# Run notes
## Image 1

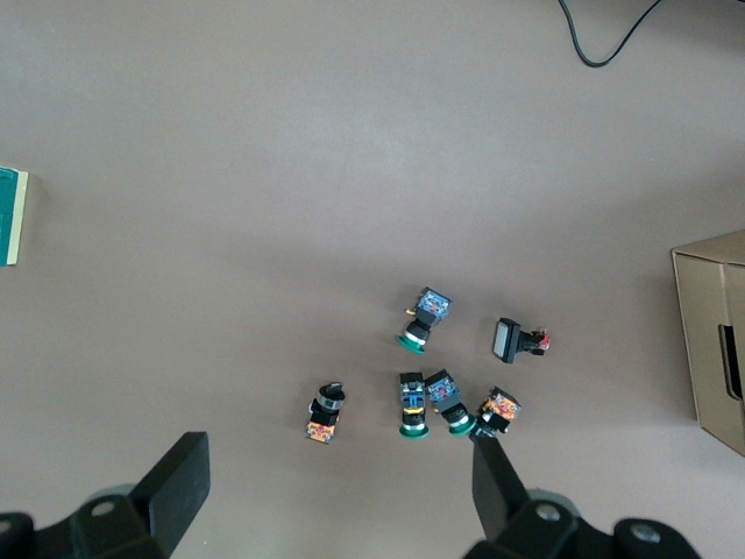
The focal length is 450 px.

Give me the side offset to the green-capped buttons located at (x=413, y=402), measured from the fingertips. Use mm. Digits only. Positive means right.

+61

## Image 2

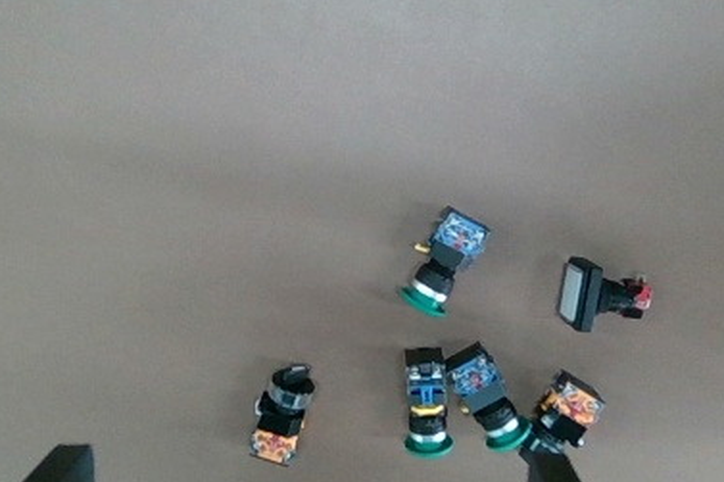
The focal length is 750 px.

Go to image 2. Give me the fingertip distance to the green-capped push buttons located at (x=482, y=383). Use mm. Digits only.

420

